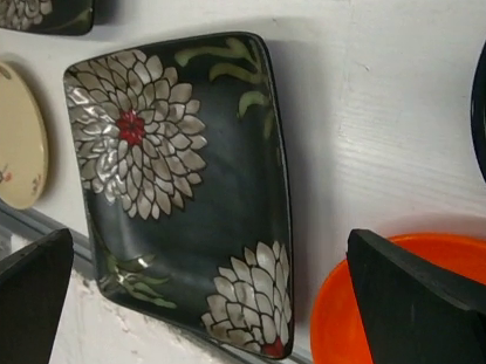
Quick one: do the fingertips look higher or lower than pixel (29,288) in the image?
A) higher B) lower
A)
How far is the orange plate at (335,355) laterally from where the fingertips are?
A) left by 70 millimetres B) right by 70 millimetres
B)
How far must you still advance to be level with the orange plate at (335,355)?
11 millimetres
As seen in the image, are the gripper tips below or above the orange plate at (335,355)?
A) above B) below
A)
